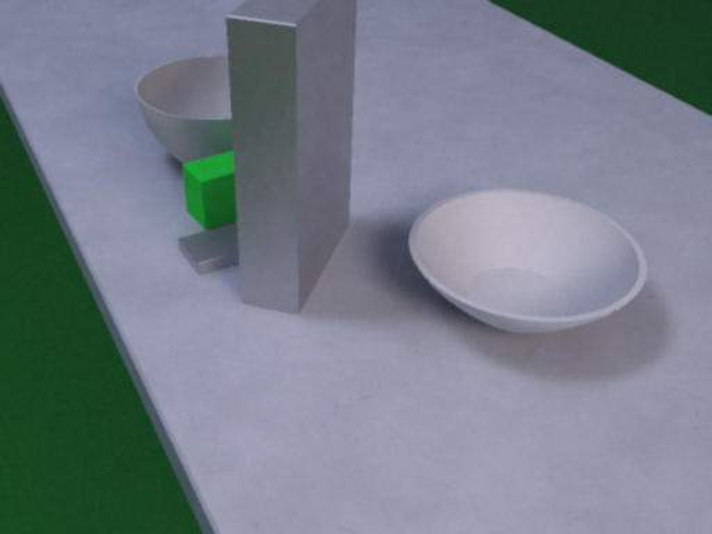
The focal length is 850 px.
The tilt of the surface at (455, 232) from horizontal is 46 degrees.
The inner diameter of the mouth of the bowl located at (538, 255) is 142 mm.
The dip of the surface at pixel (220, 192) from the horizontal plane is 90 degrees.
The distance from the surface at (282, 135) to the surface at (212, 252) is 139 mm.
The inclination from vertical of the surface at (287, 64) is 0 degrees.
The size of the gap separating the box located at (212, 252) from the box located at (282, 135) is 5 mm.
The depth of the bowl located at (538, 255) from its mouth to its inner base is 39 mm.
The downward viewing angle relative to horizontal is 35 degrees.
